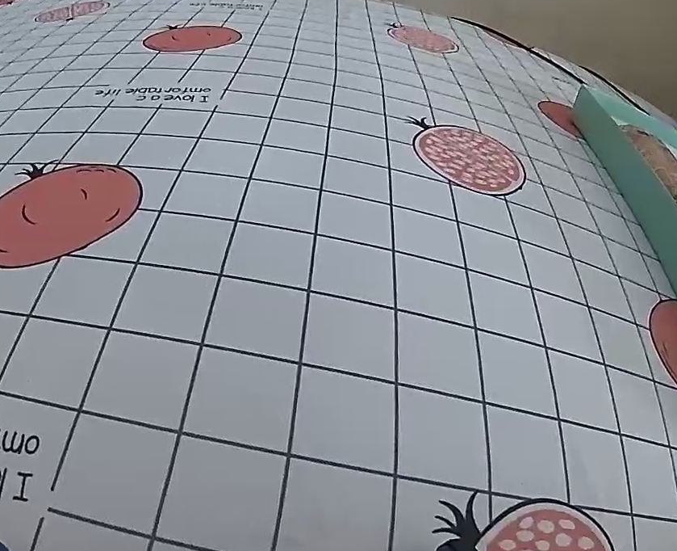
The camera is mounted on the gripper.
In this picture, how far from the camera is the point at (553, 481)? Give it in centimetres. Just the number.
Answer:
13.3
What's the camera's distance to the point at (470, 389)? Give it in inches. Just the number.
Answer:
5.9
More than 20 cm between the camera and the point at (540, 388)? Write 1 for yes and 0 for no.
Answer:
0
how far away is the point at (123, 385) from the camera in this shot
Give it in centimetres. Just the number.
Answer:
12.7
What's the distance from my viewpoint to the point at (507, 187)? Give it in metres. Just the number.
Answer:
0.244
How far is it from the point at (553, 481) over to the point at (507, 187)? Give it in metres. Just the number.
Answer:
0.154
